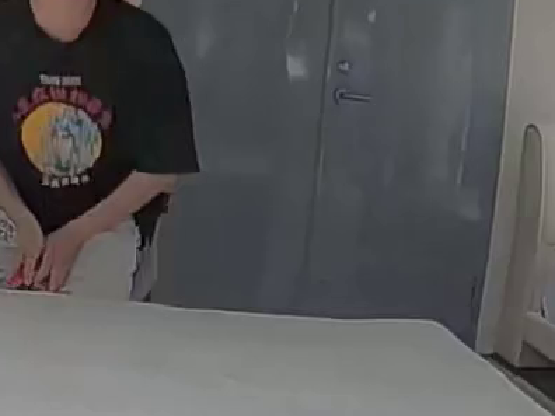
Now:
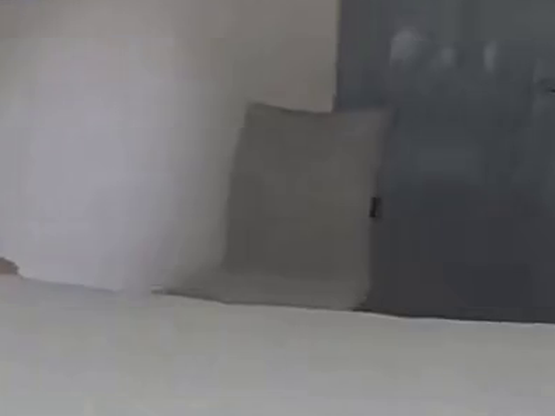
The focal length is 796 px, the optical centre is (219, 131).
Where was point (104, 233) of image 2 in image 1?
out of view
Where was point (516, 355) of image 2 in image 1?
[287, 345]
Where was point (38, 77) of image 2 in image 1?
out of view
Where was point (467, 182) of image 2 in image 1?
[260, 184]
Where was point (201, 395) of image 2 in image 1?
out of view
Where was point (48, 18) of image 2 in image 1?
out of view
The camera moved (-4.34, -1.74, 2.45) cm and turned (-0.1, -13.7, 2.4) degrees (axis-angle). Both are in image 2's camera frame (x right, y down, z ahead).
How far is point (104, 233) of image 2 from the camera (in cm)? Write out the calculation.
Match in image 1: out of view, so can't triangulate
Depth by eye: about 296.1 cm
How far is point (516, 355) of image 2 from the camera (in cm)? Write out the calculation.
Match in image 1: (287, 345)
Lens distortion: too large to triangulate
Depth by eye: about 108.0 cm
